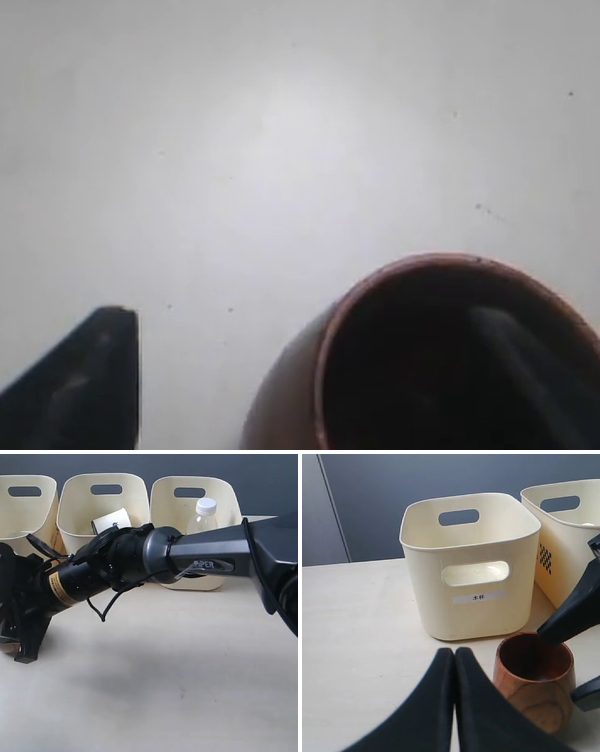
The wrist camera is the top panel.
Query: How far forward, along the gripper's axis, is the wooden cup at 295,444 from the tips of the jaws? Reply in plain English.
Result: The wooden cup at 295,444 lies ahead of the gripper tips, along the gripper axis, by 20 millimetres.
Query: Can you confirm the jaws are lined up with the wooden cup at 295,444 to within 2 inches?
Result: Yes
